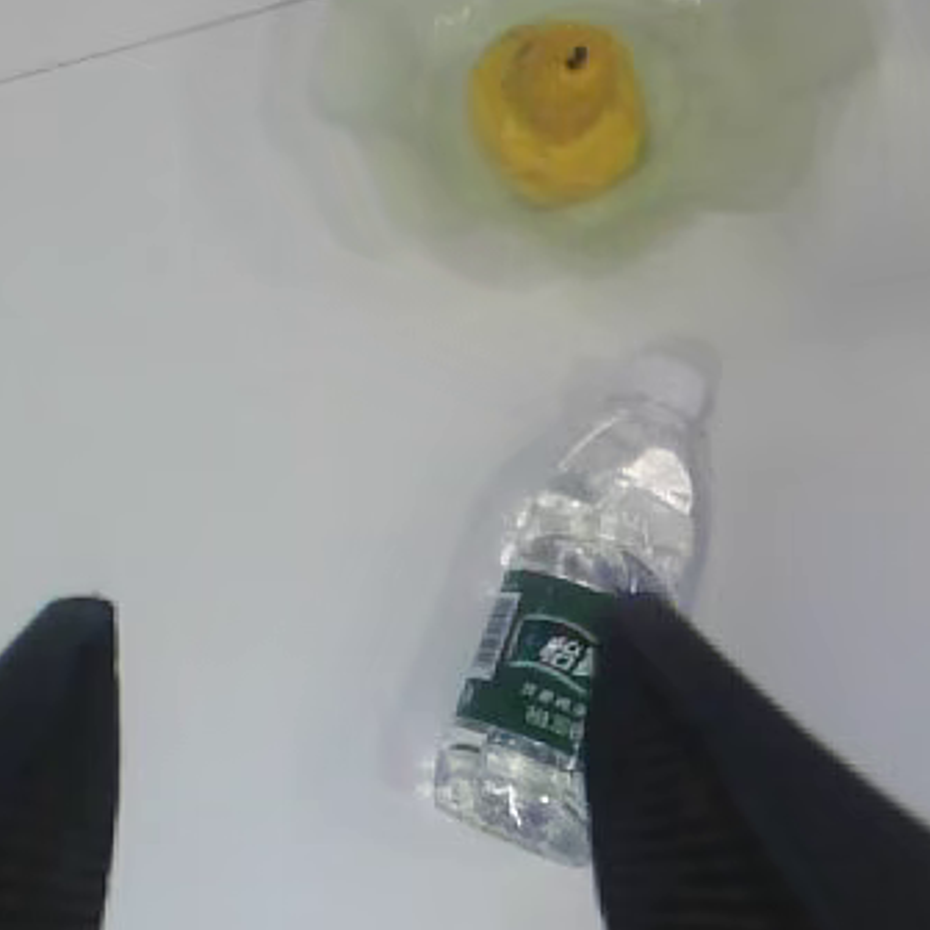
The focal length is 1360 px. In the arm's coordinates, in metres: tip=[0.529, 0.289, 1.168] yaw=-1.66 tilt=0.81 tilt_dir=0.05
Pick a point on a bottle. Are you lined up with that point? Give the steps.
Bottle: pixel (610, 530)
Spot straight below the gripper: (496, 895)
Gap right in the image ≈ 0.047 m
Gap up in the image ≈ 0.114 m
Image right, in the arm's axes = (cos(yaw), sin(yaw)) = (cos(-1.66), sin(-1.66)) = (-0.089, -0.996)
Image up, in the arm's axes = (-sin(yaw), cos(yaw)) = (0.996, -0.089)
Move = gap right × image right + gap up × image up = 0.047 × (-0.089, -0.996) + 0.114 × (0.996, -0.089) = (0.109, -0.057) m
Target = tip + move = (0.529, 0.289) + (0.109, -0.057) = (0.638, 0.232) m
Distance to move = √(0.109² + (-0.057)²) = 0.123 m
Lined up (within 0.02 m)? 0.123 ≥ 0.02, so no
